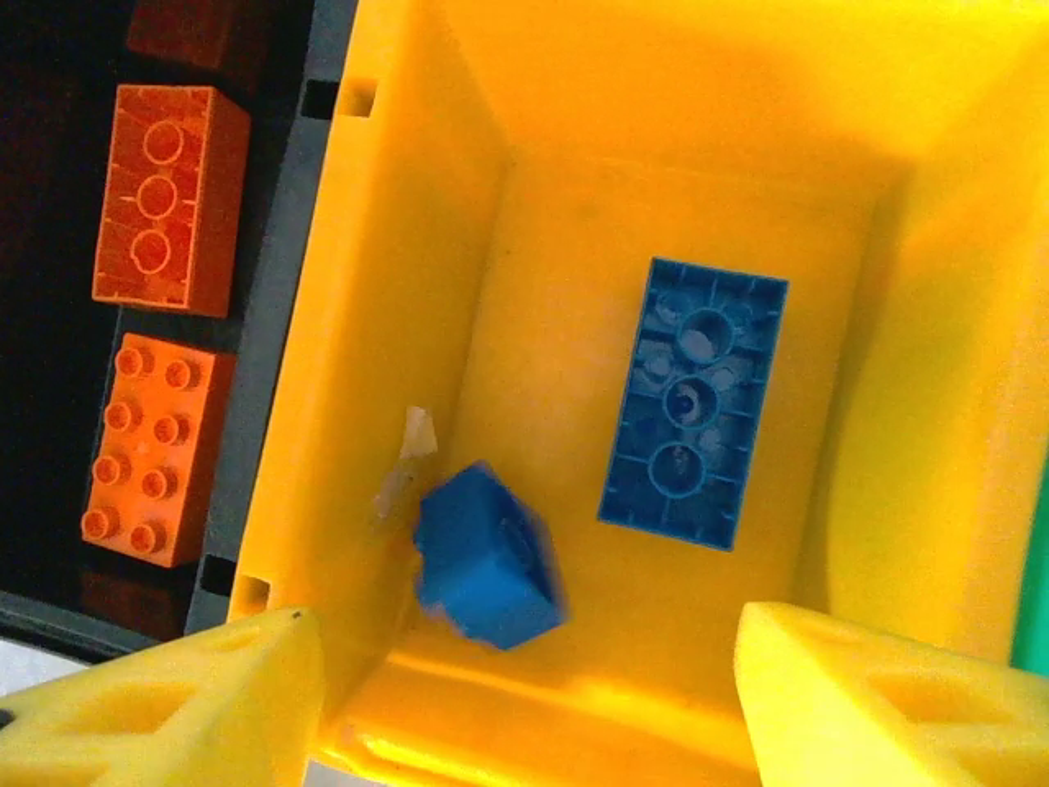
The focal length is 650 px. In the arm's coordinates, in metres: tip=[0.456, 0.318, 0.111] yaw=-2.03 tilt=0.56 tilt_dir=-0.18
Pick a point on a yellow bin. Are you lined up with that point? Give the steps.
Yellow bin: pixel (376, 297)
Spot straight below the gripper: (579, 548)
Error right in the picture ≈ -0.031 m
Error up in the picture ≈ 0.056 m
Picture right, in the arm's axes = (cos(yaw), sin(yaw)) = (cos(-2.03), sin(-2.03)) = (-0.443, -0.896)
Picture up, in the arm's axes = (-sin(yaw), cos(yaw)) = (0.896, -0.443)
Move = error right * picture right + error up * picture up = -0.031 * (-0.443, -0.896) + 0.056 * (0.896, -0.443) = (0.064, 0.003) m
New position = tip + move = (0.456, 0.318) + (0.064, 0.003) = (0.520, 0.321) m
Length of the move = sqrt(0.064^2 + 0.003^2) = 0.064 m
Lined up (within 0.02 m)? 0.064 >= 0.02, so no
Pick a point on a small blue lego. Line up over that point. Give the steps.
Small blue lego: pixel (485, 554)
Spot straight below the gripper: (579, 548)
Error right in the picture ≈ -0.017 m
Error up in the picture ≈ 0.005 m
Picture right, in the arm's axes = (cos(yaw), sin(yaw)) = (cos(-2.03), sin(-2.03)) = (-0.443, -0.896)
Picture up, in the arm's axes = (-sin(yaw), cos(yaw)) = (0.896, -0.443)
Move = error right * picture right + error up * picture up = -0.017 * (-0.443, -0.896) + 0.005 * (0.896, -0.443) = (0.012, 0.013) m
New position = tip + move = (0.456, 0.318) + (0.012, 0.013) = (0.468, 0.331) m
Length of the move = sqrt(0.012^2 + 0.013^2) = 0.018 m
Lined up already (within 0.02 m)? 0.018 < 0.02, so yes
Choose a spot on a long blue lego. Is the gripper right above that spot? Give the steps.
Long blue lego: pixel (692, 400)
Spot straight below the gripper: (579, 548)
Error right in the picture ≈ 0.029 m
Error up in the picture ≈ 0.038 m
Picture right, in the arm's axes = (cos(yaw), sin(yaw)) = (cos(-2.03), sin(-2.03)) = (-0.443, -0.896)
Picture up, in the arm's axes = (-sin(yaw), cos(yaw)) = (0.896, -0.443)
Move = error right * picture right + error up * picture up = 0.029 * (-0.443, -0.896) + 0.038 * (0.896, -0.443) = (0.021, -0.043) m
New position = tip + move = (0.456, 0.318) + (0.021, -0.043) = (0.477, 0.275) m
Length of the move = sqrt(0.021^2 + (-0.043)^2) = 0.048 m
Lined up (within 0.02 m)? 0.048 >= 0.02, so no
